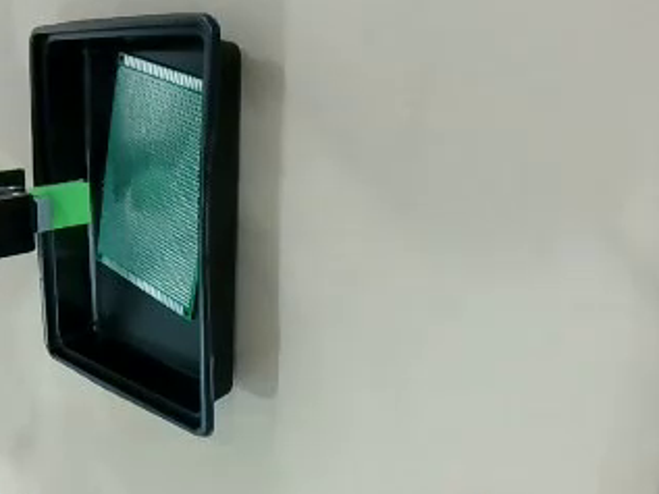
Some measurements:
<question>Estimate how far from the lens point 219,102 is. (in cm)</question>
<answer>30.3 centimetres</answer>
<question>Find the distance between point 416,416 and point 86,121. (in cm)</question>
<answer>23.6 centimetres</answer>
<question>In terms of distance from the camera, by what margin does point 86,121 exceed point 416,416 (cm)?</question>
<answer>9.3 centimetres</answer>
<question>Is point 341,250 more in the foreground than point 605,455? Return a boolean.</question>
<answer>false</answer>
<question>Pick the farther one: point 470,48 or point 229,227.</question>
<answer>point 229,227</answer>
